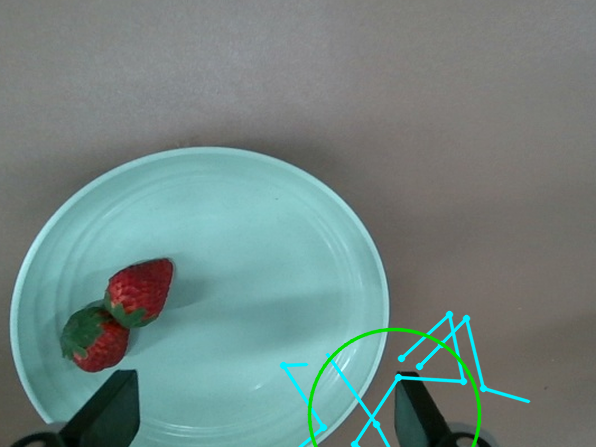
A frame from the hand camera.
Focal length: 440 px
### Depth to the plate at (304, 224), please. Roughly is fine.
25 centimeters.

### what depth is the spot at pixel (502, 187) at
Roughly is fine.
28 centimeters.

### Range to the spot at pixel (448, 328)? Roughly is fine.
29 centimeters.

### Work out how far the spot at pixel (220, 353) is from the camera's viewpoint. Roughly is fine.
26 centimeters.

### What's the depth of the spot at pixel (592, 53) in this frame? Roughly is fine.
27 centimeters.

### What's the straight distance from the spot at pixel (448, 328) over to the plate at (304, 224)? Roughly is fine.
13 centimeters.

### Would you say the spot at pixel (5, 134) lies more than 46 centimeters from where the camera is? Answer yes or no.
No.

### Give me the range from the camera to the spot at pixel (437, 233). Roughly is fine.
28 centimeters.

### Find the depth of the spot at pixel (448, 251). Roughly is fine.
28 centimeters.

